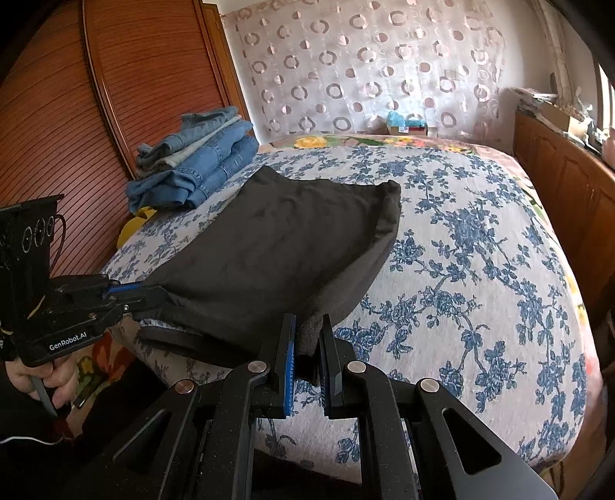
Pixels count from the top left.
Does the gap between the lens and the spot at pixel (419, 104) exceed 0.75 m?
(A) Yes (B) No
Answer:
(A) Yes
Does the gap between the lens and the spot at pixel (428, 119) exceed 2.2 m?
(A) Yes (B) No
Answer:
(B) No
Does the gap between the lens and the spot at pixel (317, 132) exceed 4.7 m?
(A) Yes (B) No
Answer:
(B) No
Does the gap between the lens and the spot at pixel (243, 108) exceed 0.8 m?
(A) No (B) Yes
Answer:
(B) Yes
